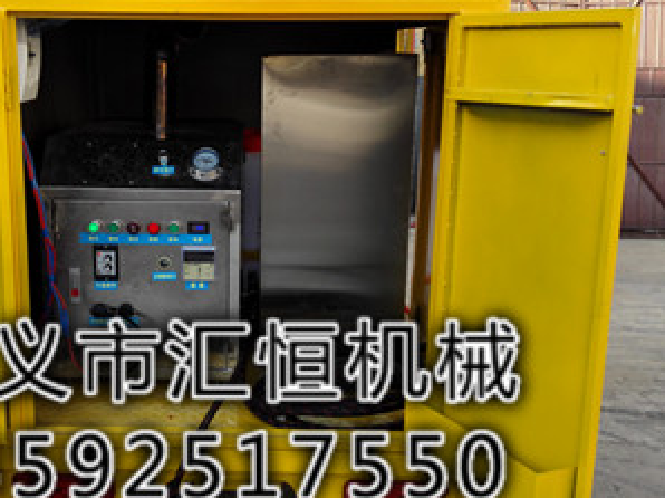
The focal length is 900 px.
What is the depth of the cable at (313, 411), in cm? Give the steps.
Edges: (247, 403), (403, 419)
Real span ≈ 35.8 cm
Span in the image = √((403 − 247)² + (419 − 403)²) = 157 px
Distance = focal length × real span ÷ span in the image = 900 × 35.8 ÷ 157 = 205.2 cm
